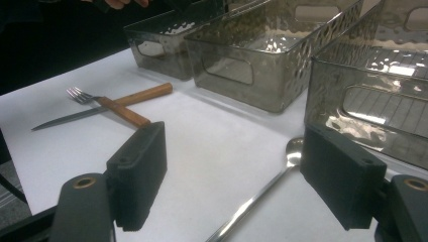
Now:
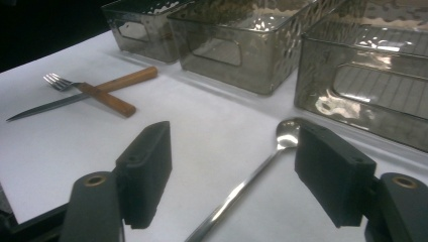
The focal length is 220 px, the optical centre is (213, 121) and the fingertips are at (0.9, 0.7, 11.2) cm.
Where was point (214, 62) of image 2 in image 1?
[227, 80]
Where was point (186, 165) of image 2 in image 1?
[196, 179]
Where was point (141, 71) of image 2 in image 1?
[157, 87]
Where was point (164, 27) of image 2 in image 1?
[180, 46]
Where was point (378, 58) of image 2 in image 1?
[387, 81]
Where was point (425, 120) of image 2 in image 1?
out of view
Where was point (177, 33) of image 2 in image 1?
[192, 52]
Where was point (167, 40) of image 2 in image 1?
[182, 59]
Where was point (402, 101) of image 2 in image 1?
[414, 123]
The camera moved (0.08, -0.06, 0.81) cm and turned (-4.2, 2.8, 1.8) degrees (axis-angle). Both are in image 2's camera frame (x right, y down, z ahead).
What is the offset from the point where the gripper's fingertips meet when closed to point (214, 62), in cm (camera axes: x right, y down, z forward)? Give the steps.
In image 1: (227, 80)
Lens distortion: small
Without the rotation = (227, 80) rotated by (4.2, -2.8, -1.8) degrees = (215, 63)
Parallax in x = 215 - 214 = 1 px, too small to triangulate
Depth: about 27.3 cm
Right of the camera = (x - centre x) * depth / focal length = (214 - 213) * 27.3 / 220 = 0.1 cm
Down from the camera = (y - centre y) * depth / focal length = (62 - 121) * 27.3 / 220 = -7.3 cm
Offset = (right, down, depth) - fingertips = (0.1, -7.3, 27.3) - (0.9, 0.7, 11.2) = (-0.8, -8.0, 16.1) cm
If I closed now, would that point be between the fingertips? no
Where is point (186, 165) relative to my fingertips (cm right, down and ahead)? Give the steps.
In image 1: (196, 179)
Lens distortion: small
Without the rotation = (196, 179) rotated by (4.2, -2.8, -1.8) degrees = (187, 163)
Parallax in y = 163 - 165 = -2 px, too small to triangulate
Depth: about 19.8 cm
Right of the camera = (x - centre x) * depth / focal length = (186 - 213) * 19.8 / 220 = -2.4 cm
Down from the camera = (y - centre y) * depth / focal length = (165 - 121) * 19.8 / 220 = 4.0 cm
Offset = (right, down, depth) - fingertips = (-2.4, 4.0, 19.8) - (0.9, 0.7, 11.2) = (-3.3, 3.3, 8.6) cm
If I closed now, would that point be between the fingertips? no
